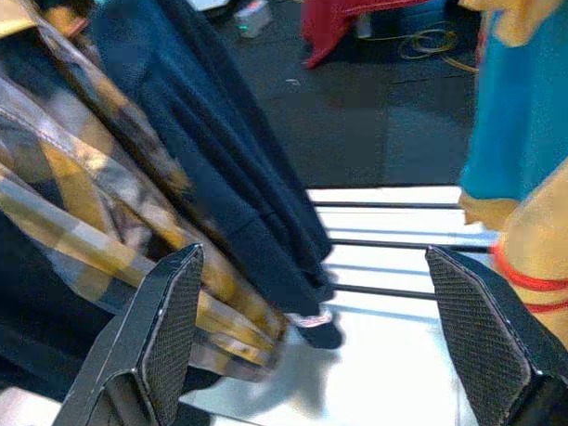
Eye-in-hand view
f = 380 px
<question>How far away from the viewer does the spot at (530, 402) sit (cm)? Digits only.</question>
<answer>6.7</answer>
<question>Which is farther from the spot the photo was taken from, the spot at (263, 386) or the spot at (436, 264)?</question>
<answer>spot at (263, 386)</answer>
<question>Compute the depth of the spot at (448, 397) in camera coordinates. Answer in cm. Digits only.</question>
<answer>73.3</answer>
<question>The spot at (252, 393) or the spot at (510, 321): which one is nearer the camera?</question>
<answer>spot at (510, 321)</answer>
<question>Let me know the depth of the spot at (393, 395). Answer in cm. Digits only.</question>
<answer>76.6</answer>
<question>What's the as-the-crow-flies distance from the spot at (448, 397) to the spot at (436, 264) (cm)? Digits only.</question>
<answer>76.6</answer>
